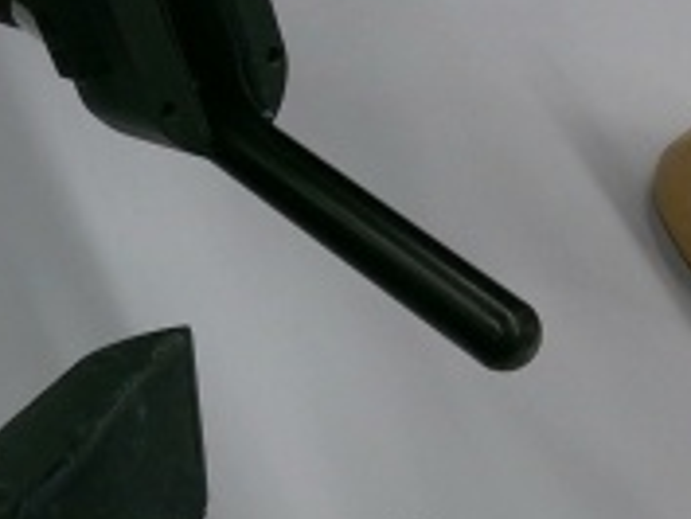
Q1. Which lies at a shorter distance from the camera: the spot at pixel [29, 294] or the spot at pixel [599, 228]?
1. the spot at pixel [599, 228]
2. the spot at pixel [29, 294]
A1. 2

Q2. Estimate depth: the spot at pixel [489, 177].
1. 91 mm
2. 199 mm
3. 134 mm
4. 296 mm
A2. 4

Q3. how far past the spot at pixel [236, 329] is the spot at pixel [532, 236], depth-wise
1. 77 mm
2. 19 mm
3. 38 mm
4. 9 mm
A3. 3

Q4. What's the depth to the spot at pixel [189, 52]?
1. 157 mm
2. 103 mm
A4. 1

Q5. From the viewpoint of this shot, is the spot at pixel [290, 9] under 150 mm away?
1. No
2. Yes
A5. 1

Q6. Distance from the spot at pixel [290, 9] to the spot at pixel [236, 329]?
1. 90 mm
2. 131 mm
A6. 2

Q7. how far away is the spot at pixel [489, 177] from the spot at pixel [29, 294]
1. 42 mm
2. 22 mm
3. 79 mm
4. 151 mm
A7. 4

